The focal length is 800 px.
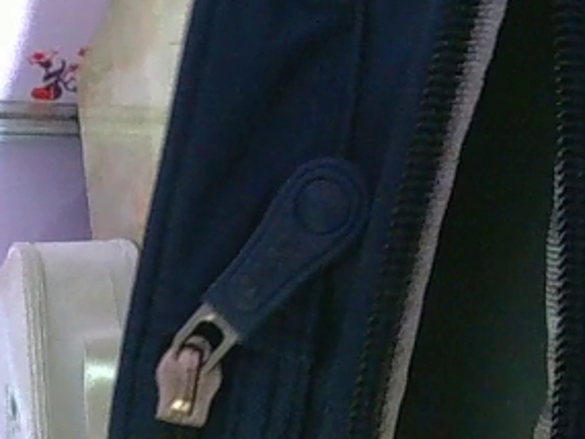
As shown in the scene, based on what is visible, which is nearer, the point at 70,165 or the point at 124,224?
the point at 124,224

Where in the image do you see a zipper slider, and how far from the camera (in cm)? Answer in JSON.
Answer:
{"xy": [187, 384], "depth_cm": 12.3}

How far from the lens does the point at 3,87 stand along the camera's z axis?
79.3cm

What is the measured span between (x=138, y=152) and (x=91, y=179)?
5.64 inches

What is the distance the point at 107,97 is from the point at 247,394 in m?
0.612

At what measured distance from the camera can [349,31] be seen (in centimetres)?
13.6

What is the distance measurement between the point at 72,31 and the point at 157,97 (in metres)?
0.190

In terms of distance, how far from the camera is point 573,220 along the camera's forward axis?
111mm

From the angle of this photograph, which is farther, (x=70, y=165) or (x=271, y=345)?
(x=70, y=165)

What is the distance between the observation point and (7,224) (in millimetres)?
808

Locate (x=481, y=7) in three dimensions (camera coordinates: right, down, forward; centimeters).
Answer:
(2.6, -3.0, 11.4)

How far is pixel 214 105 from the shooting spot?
0.414 feet

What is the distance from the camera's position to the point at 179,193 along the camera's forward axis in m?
0.125

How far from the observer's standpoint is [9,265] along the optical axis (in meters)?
0.622

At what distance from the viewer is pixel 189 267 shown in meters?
0.125

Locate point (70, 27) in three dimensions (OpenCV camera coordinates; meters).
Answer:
(-0.204, -0.176, 0.718)

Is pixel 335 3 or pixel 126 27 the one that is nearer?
pixel 335 3

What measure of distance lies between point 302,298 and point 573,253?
39 millimetres
